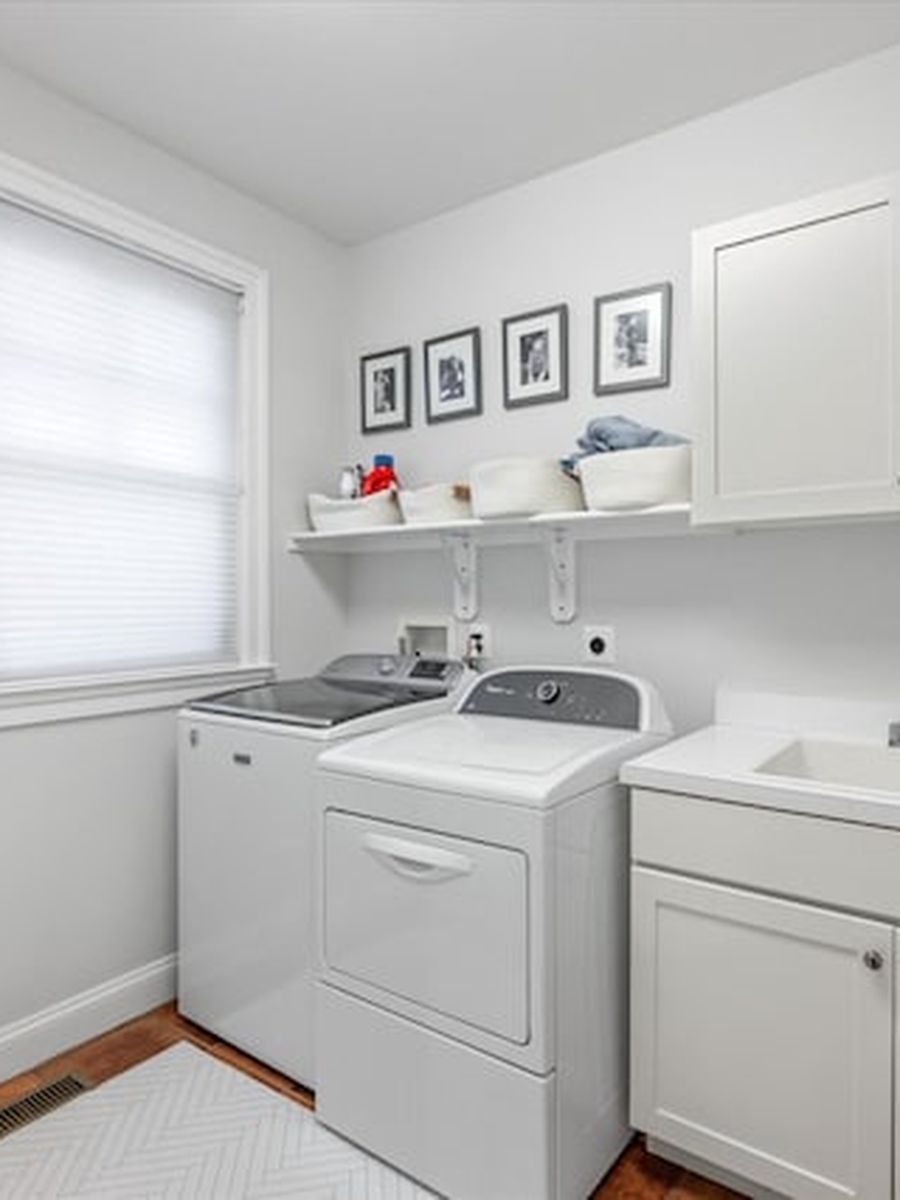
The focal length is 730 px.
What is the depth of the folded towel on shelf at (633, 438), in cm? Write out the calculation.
Endpoints: (565, 469), (686, 438)
Actual size ≈ 33.3 cm
Size in the image = √((686 - 565)² + (469 - 438)²) = 125 px
Distance from the camera = focal length · actual size / size in the image = 730 · 33.3 / 125 = 194.5 cm
